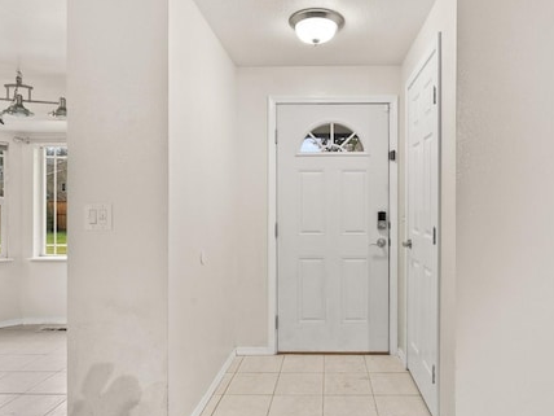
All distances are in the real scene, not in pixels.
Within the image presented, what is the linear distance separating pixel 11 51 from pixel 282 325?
119 inches

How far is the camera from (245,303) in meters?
3.60

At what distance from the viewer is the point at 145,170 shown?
6.94 feet

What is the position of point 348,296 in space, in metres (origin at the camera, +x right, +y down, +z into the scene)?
(0.58, 0.71, 3.54)

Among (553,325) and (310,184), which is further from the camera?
(310,184)

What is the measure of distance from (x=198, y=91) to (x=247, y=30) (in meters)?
0.58

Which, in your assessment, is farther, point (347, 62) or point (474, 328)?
point (347, 62)

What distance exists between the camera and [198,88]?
102 inches

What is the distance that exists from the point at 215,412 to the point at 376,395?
3.21ft

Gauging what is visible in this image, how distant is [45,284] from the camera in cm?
502

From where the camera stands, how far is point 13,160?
4.96 m

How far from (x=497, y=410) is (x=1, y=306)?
4.85m

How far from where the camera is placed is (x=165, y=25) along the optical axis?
211 centimetres

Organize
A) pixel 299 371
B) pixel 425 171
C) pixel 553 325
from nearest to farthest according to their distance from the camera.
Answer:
pixel 553 325 < pixel 425 171 < pixel 299 371

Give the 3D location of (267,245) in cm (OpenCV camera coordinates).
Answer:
(-7, 30, 359)

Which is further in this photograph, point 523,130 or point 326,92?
point 326,92

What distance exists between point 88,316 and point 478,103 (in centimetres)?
202

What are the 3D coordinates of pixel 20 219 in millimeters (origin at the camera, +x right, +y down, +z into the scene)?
(-2681, 125, 5021)

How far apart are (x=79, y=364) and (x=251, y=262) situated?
5.41 feet

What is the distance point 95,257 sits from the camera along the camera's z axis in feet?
7.06

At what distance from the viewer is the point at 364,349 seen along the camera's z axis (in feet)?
11.5

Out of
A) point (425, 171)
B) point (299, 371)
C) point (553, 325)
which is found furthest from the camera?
point (299, 371)

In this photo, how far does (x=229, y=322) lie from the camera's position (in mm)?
3446
